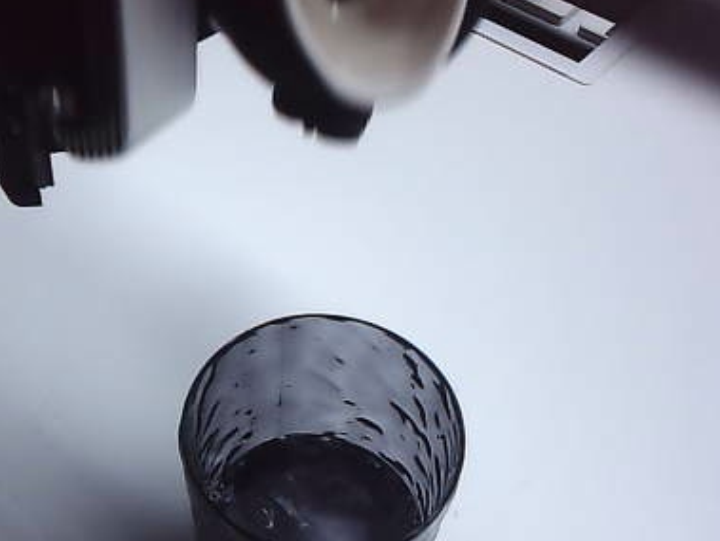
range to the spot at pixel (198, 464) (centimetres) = 23.8
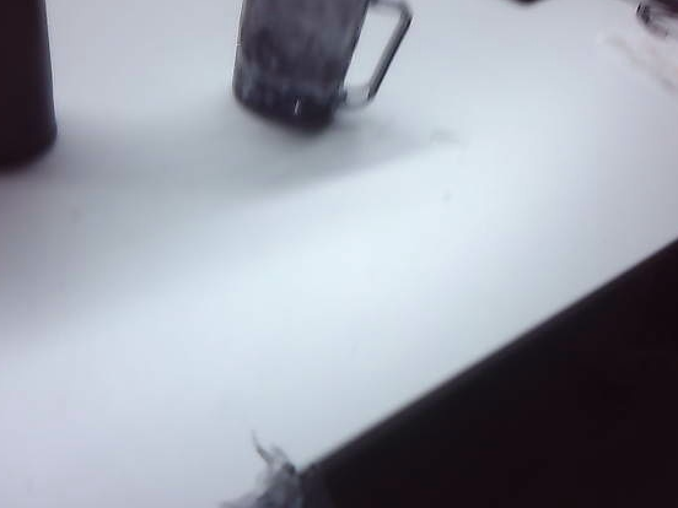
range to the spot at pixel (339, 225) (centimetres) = 32.0
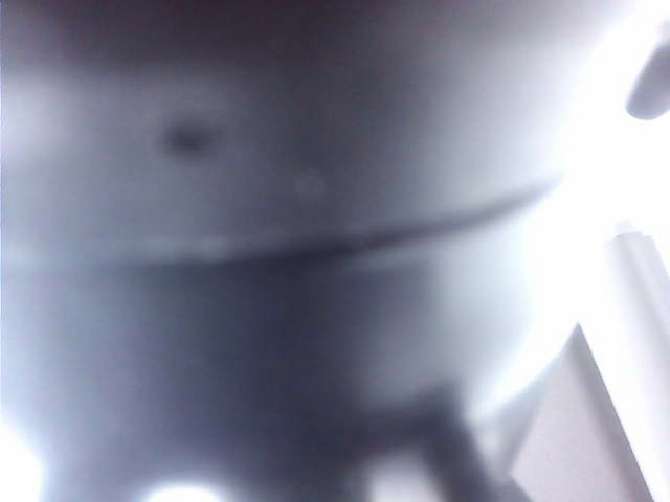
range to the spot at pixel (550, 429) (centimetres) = 41.9
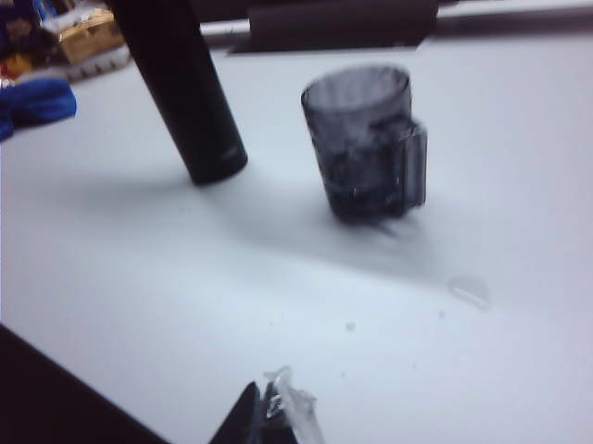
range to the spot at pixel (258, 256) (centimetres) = 32.5
